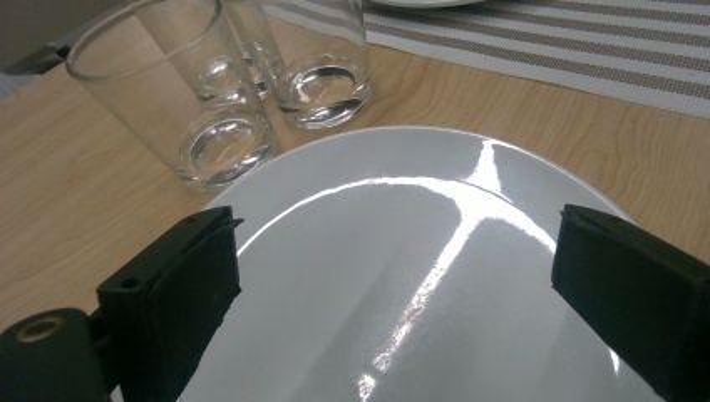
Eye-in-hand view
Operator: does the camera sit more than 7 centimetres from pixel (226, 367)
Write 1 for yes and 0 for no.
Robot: 1
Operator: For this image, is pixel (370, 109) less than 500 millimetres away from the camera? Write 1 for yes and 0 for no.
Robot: 1
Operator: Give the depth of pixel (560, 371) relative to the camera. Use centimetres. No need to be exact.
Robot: around 12 centimetres
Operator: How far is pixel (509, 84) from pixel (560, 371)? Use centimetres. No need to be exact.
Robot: around 16 centimetres
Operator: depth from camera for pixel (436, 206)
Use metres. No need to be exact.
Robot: around 0.17 metres
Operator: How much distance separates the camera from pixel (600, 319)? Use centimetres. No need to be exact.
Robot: around 8 centimetres
